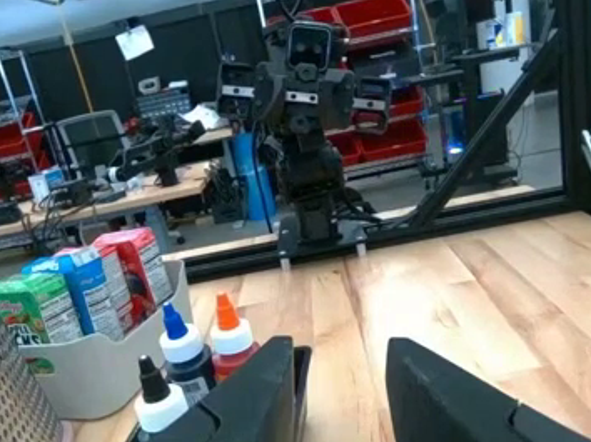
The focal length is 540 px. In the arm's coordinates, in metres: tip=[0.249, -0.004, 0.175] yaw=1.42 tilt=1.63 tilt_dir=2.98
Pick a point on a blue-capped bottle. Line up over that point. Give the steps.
Blue-capped bottle: pixel (191, 367)
Going straight down, the gripper lands: below the image
Offset right in the image ≈ -0.103 m
Offset up in the image ≈ 0.237 m
Image right, in the arm's axes = (cos(yaw), sin(yaw)) = (cos(1.42), sin(1.42)) = (0.150, 0.989)
Image up, in the arm's axes = (-sin(yaw), cos(yaw)) = (-0.989, 0.150)
Move = offset right × image right + offset up × image up = -0.103 × (0.150, 0.989) + 0.237 × (-0.989, 0.150) = (-0.250, -0.066) m
Goal = tip + move = (0.249, -0.004) + (-0.250, -0.066) = (-0.001, -0.070) m
Distance to move = √((-0.250)² + (-0.066)²) = 0.259 m
Lined up before the move (within 0.02 m)? 0.259 ≥ 0.02, so no
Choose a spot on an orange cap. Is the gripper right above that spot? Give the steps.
Orange cap: pixel (227, 311)
Going straight down, the gripper lands: below the image
Offset right in the image ≈ -0.070 m
Offset up in the image ≈ 0.241 m
Image right, in the arm's axes = (cos(yaw), sin(yaw)) = (cos(1.42), sin(1.42)) = (0.150, 0.989)
Image up, in the arm's axes = (-sin(yaw), cos(yaw)) = (-0.989, 0.150)
Move = offset right × image right + offset up × image up = -0.070 × (0.150, 0.989) + 0.241 × (-0.989, 0.150) = (-0.249, -0.033) m
Goal = tip + move = (0.249, -0.004) + (-0.249, -0.033) = (0.000, -0.037) m
Distance to move = √((-0.249)² + (-0.033)²) = 0.251 m
Lined up (within 0.02 m)? 0.251 ≥ 0.02, so no
